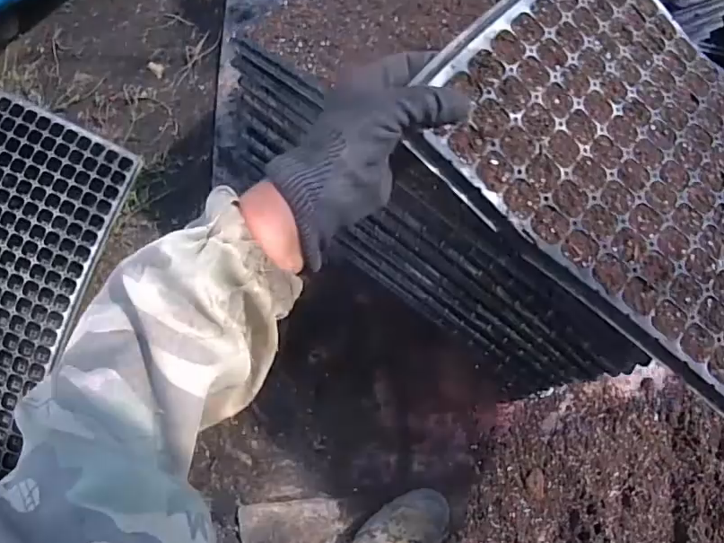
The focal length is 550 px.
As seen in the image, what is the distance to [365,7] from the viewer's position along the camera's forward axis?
555mm

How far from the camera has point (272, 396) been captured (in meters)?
0.725

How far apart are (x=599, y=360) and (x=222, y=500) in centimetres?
50.2

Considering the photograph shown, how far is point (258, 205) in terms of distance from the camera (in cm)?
30.9

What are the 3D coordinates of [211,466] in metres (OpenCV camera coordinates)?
(-0.205, 0.252, 0.684)

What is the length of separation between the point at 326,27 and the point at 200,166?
0.398 meters

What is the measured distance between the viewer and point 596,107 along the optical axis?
1.203 feet

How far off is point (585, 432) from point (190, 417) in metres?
0.651

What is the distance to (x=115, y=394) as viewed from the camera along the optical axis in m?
0.255

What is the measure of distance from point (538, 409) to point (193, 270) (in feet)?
2.016

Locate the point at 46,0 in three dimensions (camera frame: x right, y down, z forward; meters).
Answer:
(-0.672, -0.602, 0.934)

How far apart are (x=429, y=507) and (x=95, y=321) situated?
502 mm

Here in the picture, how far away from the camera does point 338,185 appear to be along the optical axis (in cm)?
32.1

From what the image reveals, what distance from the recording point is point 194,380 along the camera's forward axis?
25.5 centimetres

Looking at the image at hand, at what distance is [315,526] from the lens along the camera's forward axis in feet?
2.178

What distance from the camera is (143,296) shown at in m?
0.272

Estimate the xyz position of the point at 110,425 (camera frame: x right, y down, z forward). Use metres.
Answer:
(-0.127, 0.071, 0.247)

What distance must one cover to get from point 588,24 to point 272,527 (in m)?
0.662
